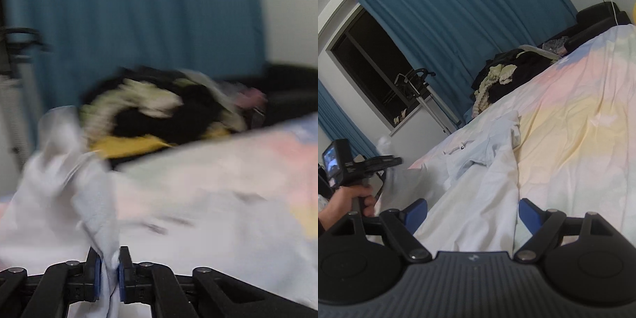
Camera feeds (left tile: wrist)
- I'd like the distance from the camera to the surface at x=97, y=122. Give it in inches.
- 45.3 inches
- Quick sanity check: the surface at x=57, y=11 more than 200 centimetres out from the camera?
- no
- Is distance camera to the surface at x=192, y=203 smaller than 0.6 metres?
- yes
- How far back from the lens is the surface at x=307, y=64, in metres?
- 1.469 metres
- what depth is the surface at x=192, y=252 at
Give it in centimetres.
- 32.2 centimetres
